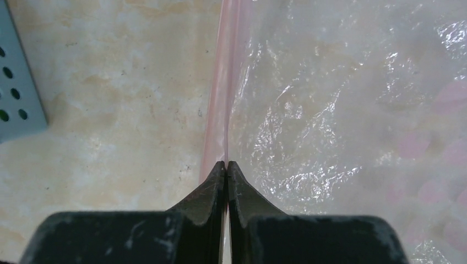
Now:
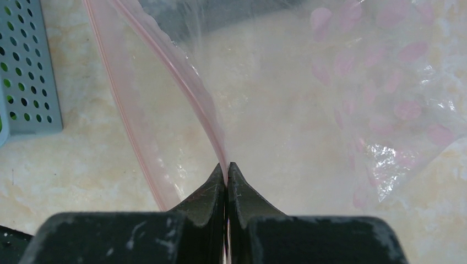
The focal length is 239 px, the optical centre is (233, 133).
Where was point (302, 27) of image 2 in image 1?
out of view
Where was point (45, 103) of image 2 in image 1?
[12, 89]
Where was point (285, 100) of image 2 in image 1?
[372, 67]
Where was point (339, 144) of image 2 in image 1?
[446, 128]
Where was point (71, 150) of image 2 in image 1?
[66, 155]
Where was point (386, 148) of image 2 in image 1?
out of view
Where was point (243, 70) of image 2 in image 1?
[310, 23]
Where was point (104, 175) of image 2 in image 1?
[117, 187]
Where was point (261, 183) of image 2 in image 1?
[335, 187]
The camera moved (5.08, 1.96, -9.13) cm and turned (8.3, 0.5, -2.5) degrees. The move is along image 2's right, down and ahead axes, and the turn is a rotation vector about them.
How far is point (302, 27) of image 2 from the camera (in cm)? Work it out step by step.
Match in image 1: out of view, so can't triangulate
Depth ≈ 29.3 cm
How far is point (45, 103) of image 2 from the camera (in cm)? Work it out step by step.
Match in image 1: (12, 89)
Lens distortion: small
With the camera's turn undone = (12, 89) rotated by (-8.3, -0.5, 2.5) degrees = (14, 114)
Shift in x = 14 − 45 = -31 px
Pixels from centre = 14 − 233 = -219 px
Depth = (focal length × move right − pixels from centre × move ahead) / shift = (239 × 5.08 − (-219) × (-9.13)) / (-31) = (1214.12 − 1999.47) / (-31) = -785.35 / (-31) = 25.3 cm
